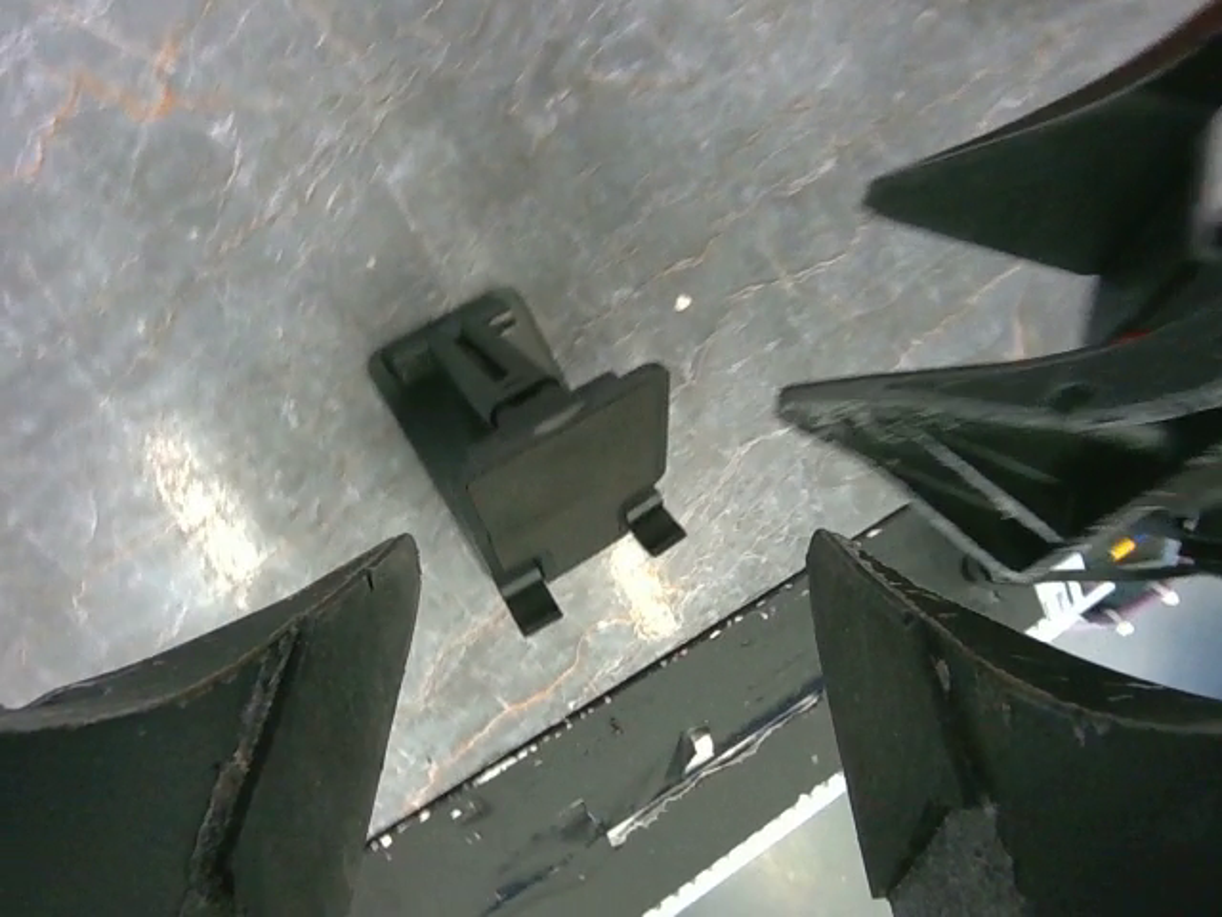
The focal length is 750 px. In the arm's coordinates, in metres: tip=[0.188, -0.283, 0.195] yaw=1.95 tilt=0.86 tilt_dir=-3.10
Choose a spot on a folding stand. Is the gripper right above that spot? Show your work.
Folding stand: at (545, 461)
Going straight down, the gripper lands at: (528, 507)
Offset right in the picture ≈ 0.002 m
Offset up in the picture ≈ 0.013 m
Picture right, in the arm's axes = (cos(yaw), sin(yaw)) = (cos(1.95), sin(1.95)) = (-0.370, 0.929)
Picture up, in the arm's axes = (-sin(yaw), cos(yaw)) = (-0.929, -0.370)
Move = offset right × picture right + offset up × picture up = 0.002 × (-0.370, 0.929) + 0.013 × (-0.929, -0.370) = (-0.013, -0.003) m
New position = tip + move = (0.188, -0.283) + (-0.013, -0.003) = (0.175, -0.286) m
Length of the move = √((-0.013)² + (-0.003)²) = 0.013 m
Lined up (within 0.02 m)? 0.013 < 0.02, so yes
